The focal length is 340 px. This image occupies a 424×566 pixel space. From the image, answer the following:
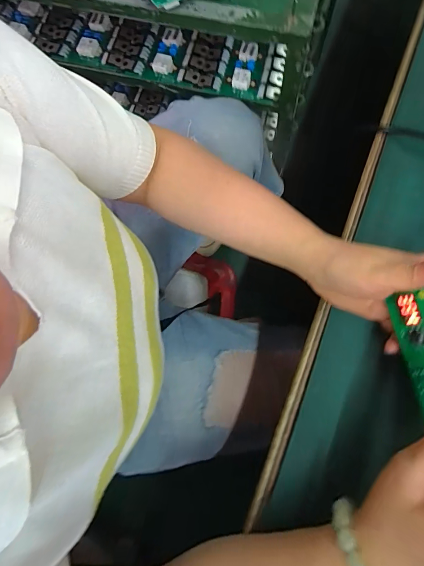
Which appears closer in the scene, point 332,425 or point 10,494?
point 10,494

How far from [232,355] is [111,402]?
0.275 meters

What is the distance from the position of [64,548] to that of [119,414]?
70mm

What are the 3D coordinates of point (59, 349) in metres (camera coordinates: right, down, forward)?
(-0.094, 0.037, 0.240)

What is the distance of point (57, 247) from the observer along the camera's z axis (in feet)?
0.763

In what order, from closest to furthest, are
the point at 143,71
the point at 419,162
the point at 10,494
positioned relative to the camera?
1. the point at 10,494
2. the point at 419,162
3. the point at 143,71

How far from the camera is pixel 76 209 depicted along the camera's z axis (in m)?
0.249

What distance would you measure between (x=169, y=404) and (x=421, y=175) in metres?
0.423

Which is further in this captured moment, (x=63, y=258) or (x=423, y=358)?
(x=423, y=358)

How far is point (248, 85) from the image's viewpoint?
1.268 ft

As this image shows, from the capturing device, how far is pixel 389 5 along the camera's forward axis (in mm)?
1072

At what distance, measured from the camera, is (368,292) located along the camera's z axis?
0.893 feet

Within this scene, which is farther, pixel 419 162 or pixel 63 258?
pixel 419 162

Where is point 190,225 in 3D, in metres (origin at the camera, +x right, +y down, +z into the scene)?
(-0.021, -0.066, 0.365)

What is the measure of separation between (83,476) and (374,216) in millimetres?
332

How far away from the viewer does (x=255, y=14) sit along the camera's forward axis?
0.274m

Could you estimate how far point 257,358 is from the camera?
527 mm

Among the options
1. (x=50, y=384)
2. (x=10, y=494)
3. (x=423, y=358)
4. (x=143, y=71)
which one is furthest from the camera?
(x=143, y=71)

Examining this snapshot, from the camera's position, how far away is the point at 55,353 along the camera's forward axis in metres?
0.238

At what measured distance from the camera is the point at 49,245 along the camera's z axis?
0.226 meters

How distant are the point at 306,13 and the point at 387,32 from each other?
128.5 cm

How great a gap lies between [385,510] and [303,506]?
0.087m

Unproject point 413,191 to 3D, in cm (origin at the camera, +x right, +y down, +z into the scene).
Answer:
(21.5, -9.9, 33.2)
